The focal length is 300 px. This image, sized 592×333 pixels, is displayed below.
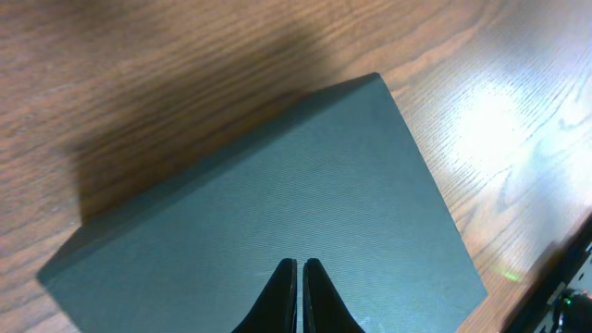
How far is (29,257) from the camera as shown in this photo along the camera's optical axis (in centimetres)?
18.8

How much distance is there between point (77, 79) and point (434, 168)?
1.091 feet

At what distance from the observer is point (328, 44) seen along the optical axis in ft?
0.864

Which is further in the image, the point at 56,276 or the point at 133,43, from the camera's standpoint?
the point at 133,43

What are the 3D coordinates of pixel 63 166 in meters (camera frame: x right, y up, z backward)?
(-0.151, 0.000, -0.191)

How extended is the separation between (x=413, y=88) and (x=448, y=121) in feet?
0.212

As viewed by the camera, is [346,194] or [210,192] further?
[346,194]

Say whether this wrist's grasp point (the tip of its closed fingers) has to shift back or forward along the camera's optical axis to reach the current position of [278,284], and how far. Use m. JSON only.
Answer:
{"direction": "back", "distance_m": 0.022}

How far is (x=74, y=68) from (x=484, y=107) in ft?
1.335

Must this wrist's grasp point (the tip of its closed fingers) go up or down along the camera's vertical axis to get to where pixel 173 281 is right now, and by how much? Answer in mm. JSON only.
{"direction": "down", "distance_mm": 21}

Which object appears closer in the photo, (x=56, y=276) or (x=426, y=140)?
(x=56, y=276)

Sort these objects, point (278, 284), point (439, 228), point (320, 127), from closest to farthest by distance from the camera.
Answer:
1. point (278, 284)
2. point (320, 127)
3. point (439, 228)

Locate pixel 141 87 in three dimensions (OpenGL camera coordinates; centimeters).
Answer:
(-10.8, 5.5, -20.5)

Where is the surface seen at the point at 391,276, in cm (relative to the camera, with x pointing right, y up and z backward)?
(6.3, -7.4, -20.4)

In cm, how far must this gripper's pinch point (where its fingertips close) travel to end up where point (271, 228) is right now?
6.8

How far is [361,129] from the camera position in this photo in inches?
7.06

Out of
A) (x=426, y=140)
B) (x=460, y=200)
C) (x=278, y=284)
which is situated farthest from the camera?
(x=460, y=200)

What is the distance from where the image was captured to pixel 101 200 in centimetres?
20.1

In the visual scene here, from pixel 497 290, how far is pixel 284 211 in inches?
15.97

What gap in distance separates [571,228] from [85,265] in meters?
0.646

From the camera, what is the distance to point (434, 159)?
33.4 cm

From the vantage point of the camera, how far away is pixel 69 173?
0.193 meters

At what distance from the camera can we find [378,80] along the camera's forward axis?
0.596ft

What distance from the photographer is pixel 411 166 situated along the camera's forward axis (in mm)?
200

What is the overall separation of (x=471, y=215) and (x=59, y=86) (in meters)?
0.425

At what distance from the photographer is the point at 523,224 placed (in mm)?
425

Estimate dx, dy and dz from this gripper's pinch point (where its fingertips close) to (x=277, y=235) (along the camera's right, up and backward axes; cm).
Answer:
(-1.1, -0.3, -6.9)
